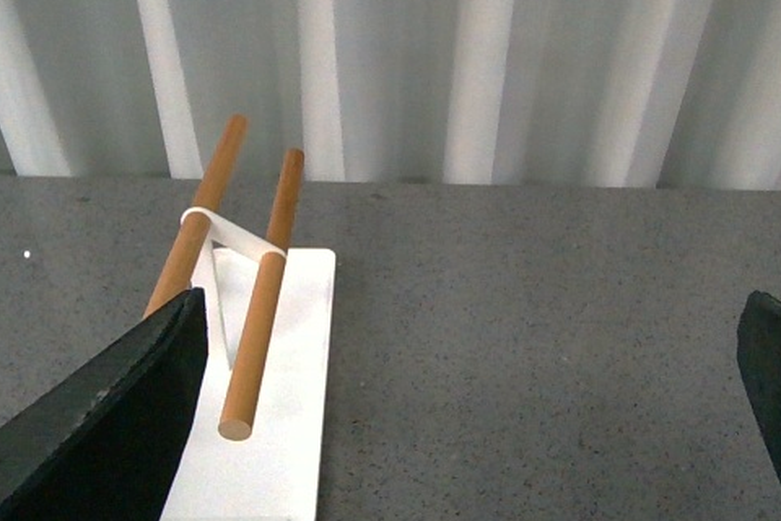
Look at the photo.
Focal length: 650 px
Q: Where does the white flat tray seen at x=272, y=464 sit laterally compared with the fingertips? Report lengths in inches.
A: 3.5 in left
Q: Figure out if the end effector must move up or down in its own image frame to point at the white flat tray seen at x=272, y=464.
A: down
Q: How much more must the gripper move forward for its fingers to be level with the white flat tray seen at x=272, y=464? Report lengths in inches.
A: 6.8 in
